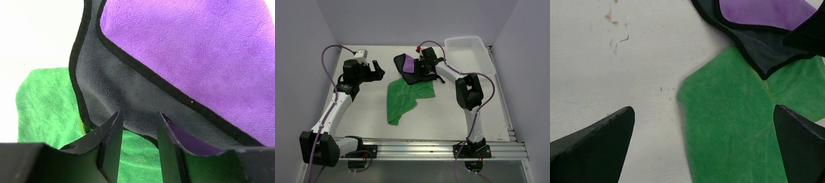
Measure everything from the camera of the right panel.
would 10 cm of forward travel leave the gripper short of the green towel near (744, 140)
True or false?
False.
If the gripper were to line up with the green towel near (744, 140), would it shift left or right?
Right.
